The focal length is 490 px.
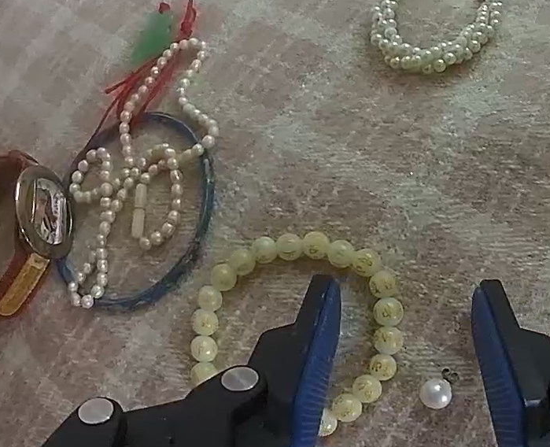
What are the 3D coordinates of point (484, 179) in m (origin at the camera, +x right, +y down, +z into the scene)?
(0.061, -0.012, 0.133)

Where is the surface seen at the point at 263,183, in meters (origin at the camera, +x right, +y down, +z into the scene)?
(-0.003, -0.012, 0.151)

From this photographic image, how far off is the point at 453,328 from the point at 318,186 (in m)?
0.06

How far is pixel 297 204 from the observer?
14.6 cm

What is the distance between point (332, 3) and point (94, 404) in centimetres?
15.5

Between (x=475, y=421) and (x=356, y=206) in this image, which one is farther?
(x=356, y=206)

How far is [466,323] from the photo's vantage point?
12.3 centimetres

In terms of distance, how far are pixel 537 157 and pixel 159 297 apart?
0.12 meters

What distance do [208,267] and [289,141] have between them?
0.05 m

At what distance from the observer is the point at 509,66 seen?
5.60 inches

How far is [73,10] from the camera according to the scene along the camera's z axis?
0.679 ft

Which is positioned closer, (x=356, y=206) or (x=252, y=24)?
(x=356, y=206)

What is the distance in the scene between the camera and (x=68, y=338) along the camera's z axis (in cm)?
15.3

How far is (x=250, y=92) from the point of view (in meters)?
0.16

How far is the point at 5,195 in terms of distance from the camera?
182 millimetres

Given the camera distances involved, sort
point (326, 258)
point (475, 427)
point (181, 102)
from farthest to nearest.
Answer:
point (181, 102)
point (326, 258)
point (475, 427)

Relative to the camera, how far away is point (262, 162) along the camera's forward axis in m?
0.15

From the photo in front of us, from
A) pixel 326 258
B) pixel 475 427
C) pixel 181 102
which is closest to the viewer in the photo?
pixel 475 427

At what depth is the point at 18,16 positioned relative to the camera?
8.65 inches

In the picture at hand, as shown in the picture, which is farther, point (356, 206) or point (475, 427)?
point (356, 206)

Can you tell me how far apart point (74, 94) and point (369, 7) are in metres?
0.12

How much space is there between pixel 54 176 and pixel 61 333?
0.06m

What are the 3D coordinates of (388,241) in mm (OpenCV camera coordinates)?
(32, 5, 135)
